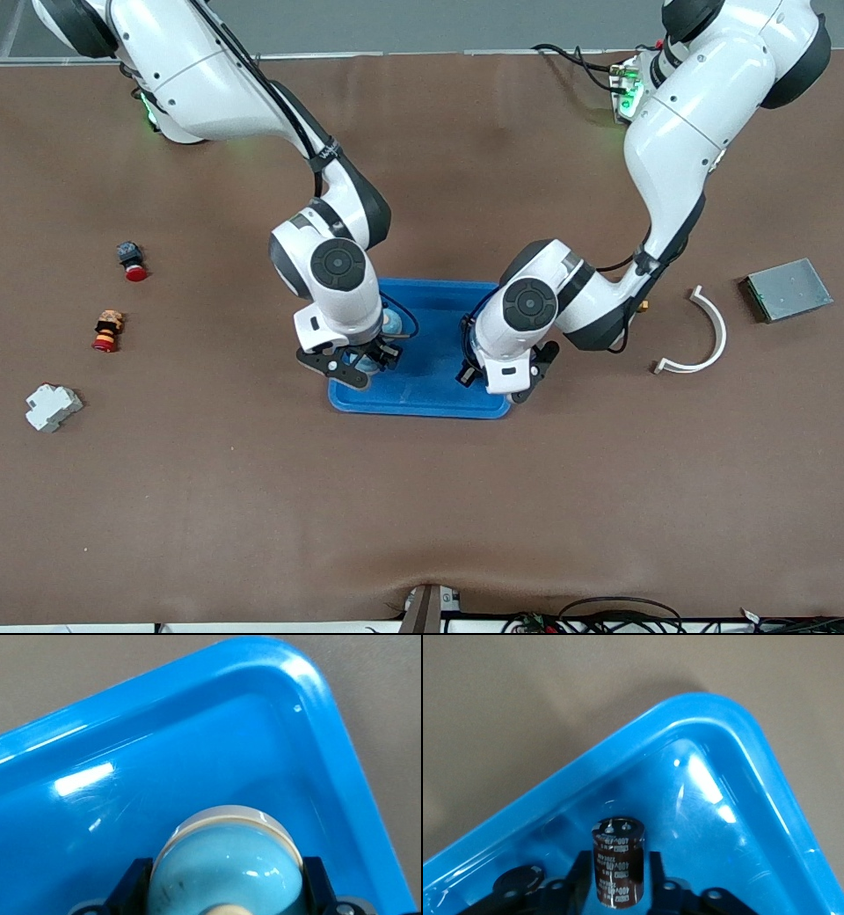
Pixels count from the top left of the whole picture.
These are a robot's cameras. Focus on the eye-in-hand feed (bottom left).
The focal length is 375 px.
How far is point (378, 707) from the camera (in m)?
0.196
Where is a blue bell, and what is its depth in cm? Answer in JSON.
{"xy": [227, 876], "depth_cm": 12.0}
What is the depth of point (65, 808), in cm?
19.6
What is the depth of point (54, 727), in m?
0.162
